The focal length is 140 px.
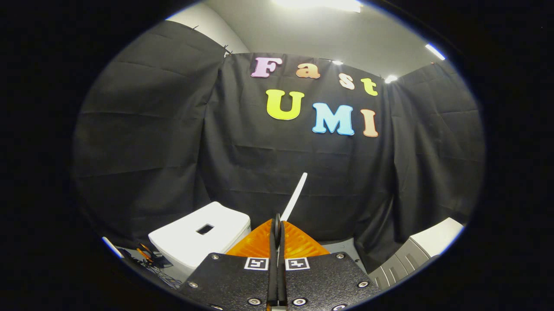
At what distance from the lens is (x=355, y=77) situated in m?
1.11

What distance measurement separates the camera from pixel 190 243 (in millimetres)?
247

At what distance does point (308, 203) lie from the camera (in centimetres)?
105.1

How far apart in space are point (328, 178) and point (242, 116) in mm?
894

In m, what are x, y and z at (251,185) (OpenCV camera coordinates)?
(-0.231, 0.217, 1.057)

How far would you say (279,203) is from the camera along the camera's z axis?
1052 mm

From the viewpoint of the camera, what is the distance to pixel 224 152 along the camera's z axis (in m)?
1.06

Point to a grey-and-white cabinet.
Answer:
(417, 252)

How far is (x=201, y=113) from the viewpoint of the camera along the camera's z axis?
0.96 meters

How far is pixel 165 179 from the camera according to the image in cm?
68.0

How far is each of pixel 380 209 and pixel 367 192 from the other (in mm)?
233

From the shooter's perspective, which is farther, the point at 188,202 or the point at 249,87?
the point at 249,87

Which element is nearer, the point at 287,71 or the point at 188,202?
the point at 188,202

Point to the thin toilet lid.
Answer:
[295,195]

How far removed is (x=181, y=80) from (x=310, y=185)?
136.4cm

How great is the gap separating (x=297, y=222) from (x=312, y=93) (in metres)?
1.28

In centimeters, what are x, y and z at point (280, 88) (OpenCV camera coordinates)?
(-0.6, -74.4, 111.4)

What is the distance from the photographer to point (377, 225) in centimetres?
90.2
